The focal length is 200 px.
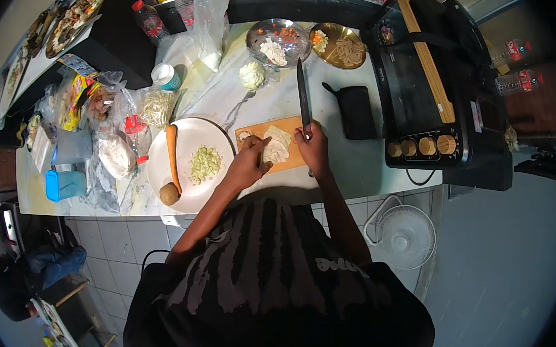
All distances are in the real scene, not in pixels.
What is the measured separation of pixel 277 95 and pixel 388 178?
43.2 cm

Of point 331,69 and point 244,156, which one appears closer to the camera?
point 244,156

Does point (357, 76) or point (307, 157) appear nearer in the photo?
point (307, 157)

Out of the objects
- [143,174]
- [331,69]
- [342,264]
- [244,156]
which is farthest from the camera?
[331,69]

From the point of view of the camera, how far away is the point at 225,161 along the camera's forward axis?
0.53m

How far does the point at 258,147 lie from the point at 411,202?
5.672ft

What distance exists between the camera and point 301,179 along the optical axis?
55.9 centimetres

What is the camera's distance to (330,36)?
1.801 ft

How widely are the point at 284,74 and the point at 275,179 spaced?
0.30 metres

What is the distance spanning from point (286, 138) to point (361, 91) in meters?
0.29

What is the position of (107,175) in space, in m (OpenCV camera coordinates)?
(-0.558, 0.003, 0.496)

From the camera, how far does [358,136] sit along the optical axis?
22.52 inches

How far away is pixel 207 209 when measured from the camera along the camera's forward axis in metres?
0.42

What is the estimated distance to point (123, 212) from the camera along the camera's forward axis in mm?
502

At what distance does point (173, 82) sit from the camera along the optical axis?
462mm

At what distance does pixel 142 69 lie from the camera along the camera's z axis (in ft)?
1.60

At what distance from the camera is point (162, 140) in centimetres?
48.5

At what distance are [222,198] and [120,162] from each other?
0.34 meters

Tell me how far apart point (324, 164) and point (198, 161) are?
322mm

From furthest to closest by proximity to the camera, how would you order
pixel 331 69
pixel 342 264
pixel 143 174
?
pixel 331 69, pixel 143 174, pixel 342 264

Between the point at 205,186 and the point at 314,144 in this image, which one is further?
the point at 205,186

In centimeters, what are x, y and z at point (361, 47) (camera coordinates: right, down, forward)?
(28.3, -42.3, 54.6)

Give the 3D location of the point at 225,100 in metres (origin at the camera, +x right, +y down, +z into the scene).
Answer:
(-0.146, -0.204, 0.529)
